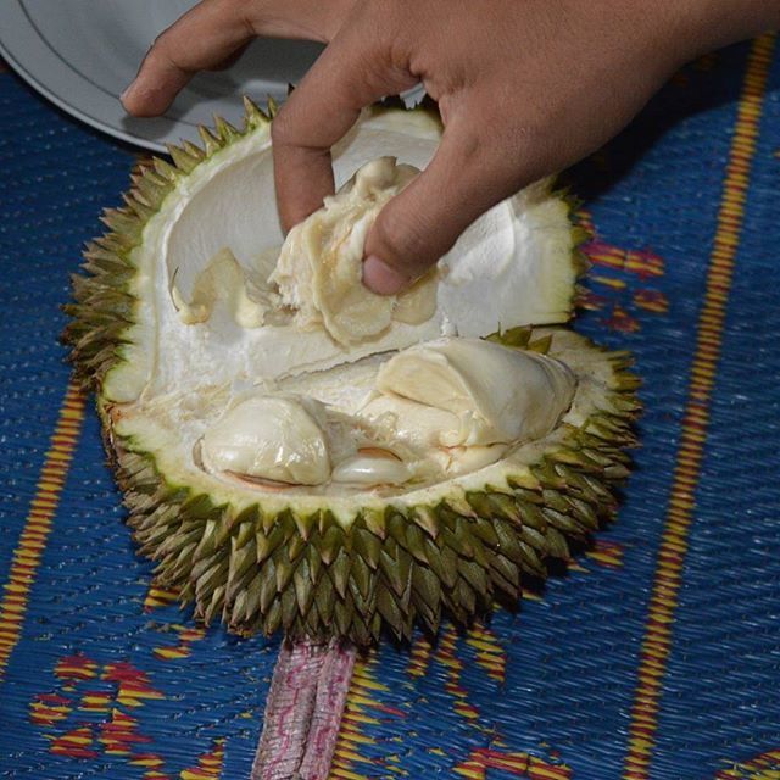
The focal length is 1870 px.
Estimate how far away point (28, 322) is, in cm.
65.1
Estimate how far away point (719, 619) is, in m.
0.614
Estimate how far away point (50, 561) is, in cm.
61.7
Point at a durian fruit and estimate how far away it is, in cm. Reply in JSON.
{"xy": [344, 394], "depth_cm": 59.4}
